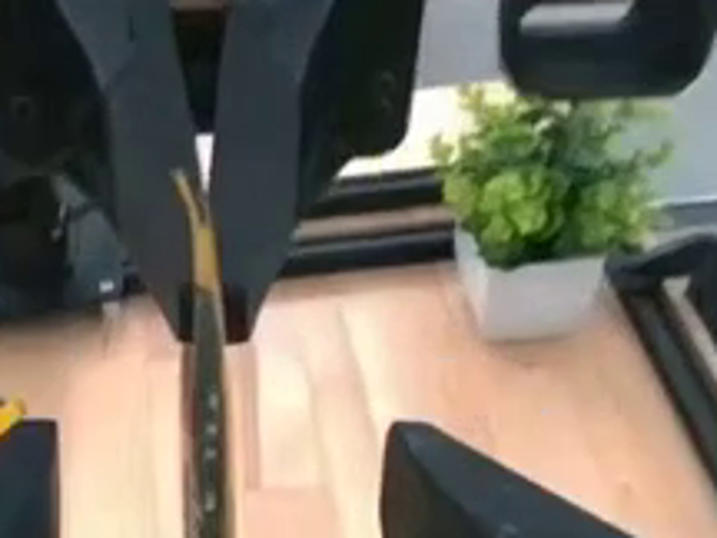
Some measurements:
**Question:** please estimate depth for pixel 536,280
(in inches) A rough figure will do. Just the number.
**Answer:** 25

**Question:** Please identify which of pixel 303,64 and pixel 668,393 is nearest the camera.
**Answer:** pixel 303,64

**Question:** Pixel 595,224 is how far from the camera in inches? A rough figure will do. Just the number.
**Answer:** 24

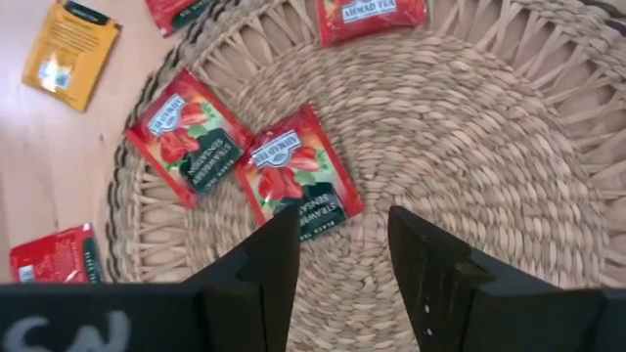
**Question:** please estimate depth for pixel 98,268
(in inches) A rough figure will do. Just the number.
**Answer:** 9

**Question:** Please identify which of pixel 469,188 and pixel 153,160 is nearest the camera.
**Answer:** pixel 469,188

**Question:** Pixel 460,184 is how far from the camera in inches? A rough figure will do. Just the number.
**Answer:** 8

